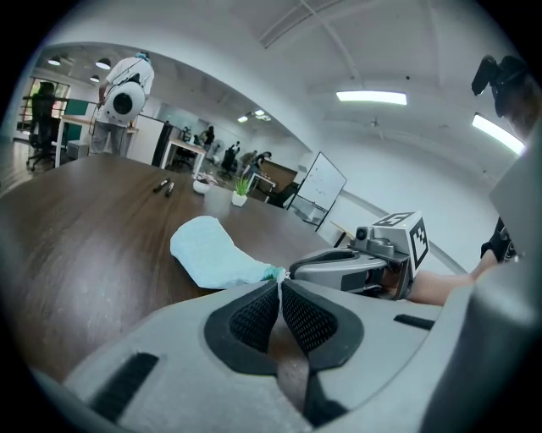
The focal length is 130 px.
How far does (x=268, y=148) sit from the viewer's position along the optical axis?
5241 millimetres

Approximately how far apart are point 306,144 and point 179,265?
3.854 metres

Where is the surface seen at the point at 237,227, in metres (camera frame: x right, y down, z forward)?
(-0.115, 0.033, 0.370)

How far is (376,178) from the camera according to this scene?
232.3 cm

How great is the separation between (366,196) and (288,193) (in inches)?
75.54

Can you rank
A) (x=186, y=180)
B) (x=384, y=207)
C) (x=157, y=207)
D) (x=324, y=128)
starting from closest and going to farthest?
(x=157, y=207) → (x=186, y=180) → (x=384, y=207) → (x=324, y=128)

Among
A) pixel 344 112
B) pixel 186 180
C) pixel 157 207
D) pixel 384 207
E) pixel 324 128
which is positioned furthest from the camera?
pixel 324 128

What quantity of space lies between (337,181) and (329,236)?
4.312 feet

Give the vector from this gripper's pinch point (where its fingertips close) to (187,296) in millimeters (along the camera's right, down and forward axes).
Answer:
(-129, 55, 27)

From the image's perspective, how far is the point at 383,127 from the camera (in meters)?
1.919

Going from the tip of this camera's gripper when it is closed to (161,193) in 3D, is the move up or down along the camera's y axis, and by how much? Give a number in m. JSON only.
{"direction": "up", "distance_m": 0.124}

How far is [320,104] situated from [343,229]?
3348mm

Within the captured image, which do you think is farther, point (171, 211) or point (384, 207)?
point (384, 207)

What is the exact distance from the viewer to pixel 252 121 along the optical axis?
4814 mm

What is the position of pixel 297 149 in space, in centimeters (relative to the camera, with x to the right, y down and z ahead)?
(75.0, -239.5, 418.9)

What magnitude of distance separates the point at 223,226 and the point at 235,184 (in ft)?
14.061

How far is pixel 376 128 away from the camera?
82.75 inches

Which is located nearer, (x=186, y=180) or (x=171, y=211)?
(x=171, y=211)

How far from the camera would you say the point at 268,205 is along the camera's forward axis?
79.6 centimetres

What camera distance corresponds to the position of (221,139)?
15.424 ft

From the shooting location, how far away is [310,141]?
325.7cm

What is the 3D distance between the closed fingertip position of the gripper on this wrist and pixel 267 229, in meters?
0.362

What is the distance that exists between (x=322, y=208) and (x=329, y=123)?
2.656 metres

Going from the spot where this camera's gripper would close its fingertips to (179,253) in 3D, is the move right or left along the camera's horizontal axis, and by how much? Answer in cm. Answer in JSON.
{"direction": "left", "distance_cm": 15.9}

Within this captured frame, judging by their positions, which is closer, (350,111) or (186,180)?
(186,180)

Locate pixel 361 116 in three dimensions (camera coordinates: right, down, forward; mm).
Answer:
(1954, -2329, 2176)

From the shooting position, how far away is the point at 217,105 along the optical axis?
3.946 m
